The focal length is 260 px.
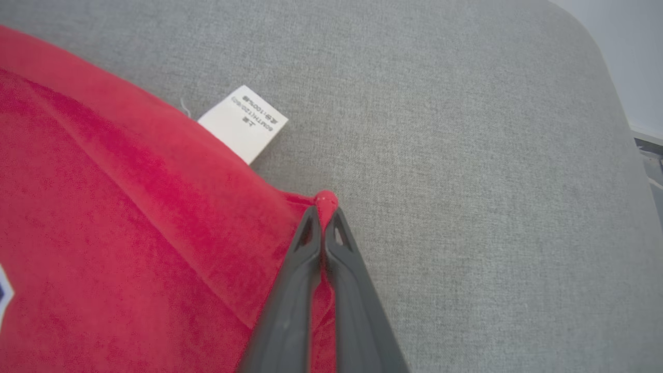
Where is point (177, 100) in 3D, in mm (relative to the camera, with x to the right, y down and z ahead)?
(-82, -56, 132)

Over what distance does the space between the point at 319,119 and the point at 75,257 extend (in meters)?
0.14

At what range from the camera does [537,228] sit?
0.504 ft

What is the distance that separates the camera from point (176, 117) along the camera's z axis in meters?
0.12

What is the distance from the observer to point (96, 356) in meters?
0.10

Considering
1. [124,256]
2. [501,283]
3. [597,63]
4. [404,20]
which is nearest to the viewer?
[124,256]

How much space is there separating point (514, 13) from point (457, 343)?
0.29 meters

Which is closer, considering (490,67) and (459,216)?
(459,216)

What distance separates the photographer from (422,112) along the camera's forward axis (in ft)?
0.52

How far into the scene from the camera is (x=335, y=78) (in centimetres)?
15.4

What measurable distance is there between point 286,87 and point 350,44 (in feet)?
0.19

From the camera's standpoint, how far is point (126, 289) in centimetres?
11.2

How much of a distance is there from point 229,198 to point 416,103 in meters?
0.13

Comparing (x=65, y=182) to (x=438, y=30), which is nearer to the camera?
(x=65, y=182)

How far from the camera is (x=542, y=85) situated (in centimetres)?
19.4

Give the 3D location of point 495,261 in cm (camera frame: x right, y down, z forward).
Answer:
(9.3, 3.2, 14.2)

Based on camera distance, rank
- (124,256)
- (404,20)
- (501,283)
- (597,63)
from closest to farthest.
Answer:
1. (124,256)
2. (501,283)
3. (404,20)
4. (597,63)

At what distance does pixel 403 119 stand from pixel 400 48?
58 millimetres

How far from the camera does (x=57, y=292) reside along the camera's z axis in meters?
0.10

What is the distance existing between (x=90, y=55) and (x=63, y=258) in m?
0.11

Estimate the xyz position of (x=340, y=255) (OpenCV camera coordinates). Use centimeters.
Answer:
(0.3, 1.6, 8.1)

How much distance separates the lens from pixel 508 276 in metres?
0.14

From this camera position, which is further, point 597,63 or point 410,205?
point 597,63
